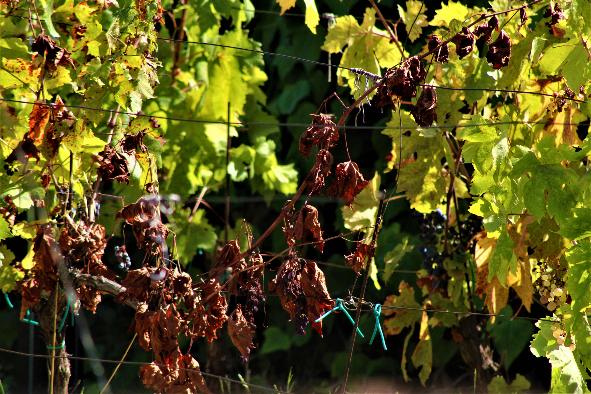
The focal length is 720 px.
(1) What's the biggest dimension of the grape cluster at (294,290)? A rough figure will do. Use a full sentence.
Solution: The actual length of the grape cluster at (294,290) is close to 130 mm.
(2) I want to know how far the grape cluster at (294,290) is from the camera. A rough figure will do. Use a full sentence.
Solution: Looking through the camera, the grape cluster at (294,290) is about 1156 mm away.
